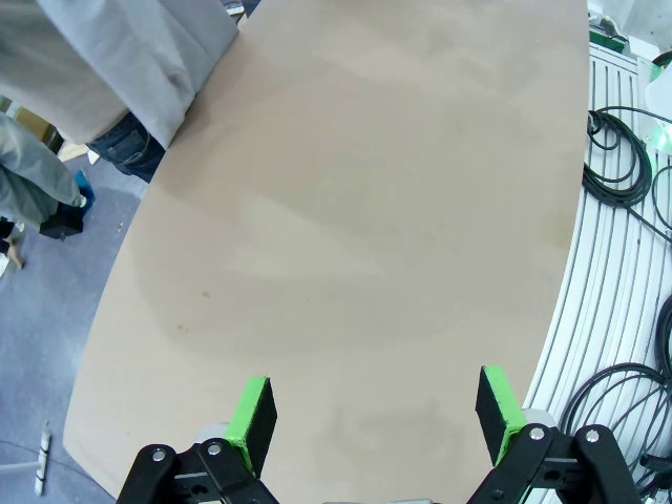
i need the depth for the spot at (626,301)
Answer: 47.1 centimetres
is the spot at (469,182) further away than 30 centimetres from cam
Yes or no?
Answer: yes
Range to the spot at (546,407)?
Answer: 46.6 centimetres
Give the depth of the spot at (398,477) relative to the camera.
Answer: 36.7 centimetres
